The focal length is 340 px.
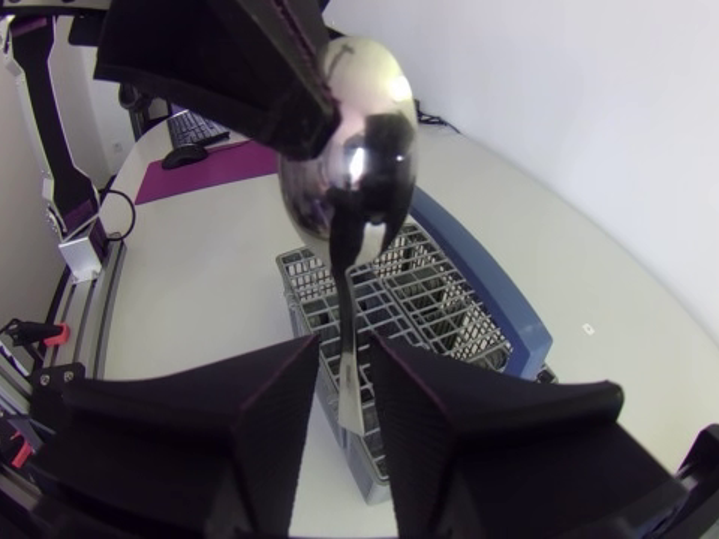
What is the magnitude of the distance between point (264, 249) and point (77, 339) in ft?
1.006

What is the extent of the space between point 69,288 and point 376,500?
480 mm

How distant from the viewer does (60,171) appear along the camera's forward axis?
0.314m

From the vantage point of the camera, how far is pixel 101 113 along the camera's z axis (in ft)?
6.342

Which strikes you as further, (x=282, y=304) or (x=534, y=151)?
(x=534, y=151)

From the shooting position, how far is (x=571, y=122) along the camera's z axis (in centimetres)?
58.4

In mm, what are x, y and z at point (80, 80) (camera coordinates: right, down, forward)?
(-2122, -1414, 1619)

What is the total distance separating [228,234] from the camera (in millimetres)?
532

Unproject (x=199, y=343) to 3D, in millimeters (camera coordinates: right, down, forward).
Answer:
(-188, 90, 367)

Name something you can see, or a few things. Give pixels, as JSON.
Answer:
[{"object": "grey wire basket", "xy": [408, 301]}, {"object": "shiny metal spoon", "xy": [355, 142]}]

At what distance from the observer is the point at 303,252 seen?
0.311 m

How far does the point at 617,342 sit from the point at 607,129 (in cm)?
42.4

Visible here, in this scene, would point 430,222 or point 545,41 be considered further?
point 545,41

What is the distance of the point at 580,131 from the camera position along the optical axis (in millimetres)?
570

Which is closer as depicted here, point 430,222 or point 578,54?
point 430,222

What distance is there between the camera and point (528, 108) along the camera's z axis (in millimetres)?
685

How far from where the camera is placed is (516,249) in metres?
0.521

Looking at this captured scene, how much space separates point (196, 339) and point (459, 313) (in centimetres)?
30.0
